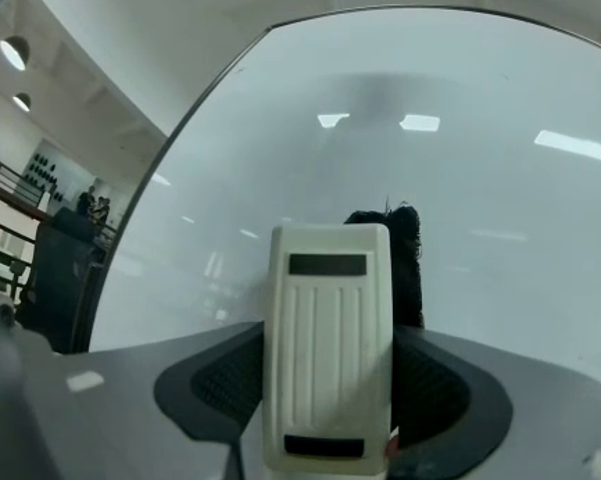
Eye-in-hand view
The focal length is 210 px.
Prompt: Tell me the distance from the viewpoint to the surface at (335, 332).
Response: The range from the camera to the surface at (335, 332) is 0.08 m.

Prompt: Seen from the camera, which is farther off, the surface at (192, 323) or the surface at (500, 158)?
Response: For the surface at (192, 323) versus the surface at (500, 158), the deeper object is the surface at (192, 323).

Prompt: Could you estimate how far the surface at (168, 197) is from the camera?
Response: The distance from the camera to the surface at (168, 197) comes out to 0.22 m.

Prompt: Estimate the distance from the camera to the surface at (293, 157).
Response: The distance between the lens and the surface at (293, 157) is 0.17 m.

Prompt: How far are the surface at (500, 158) and the surface at (293, 307) from each other?
Response: The actual distance between the surface at (500, 158) and the surface at (293, 307) is close to 0.17 m.

Prompt: What is the distance between the surface at (335, 332) and the surface at (168, 197), measured point to point?
Response: The straight-line distance between the surface at (335, 332) and the surface at (168, 197) is 0.24 m.

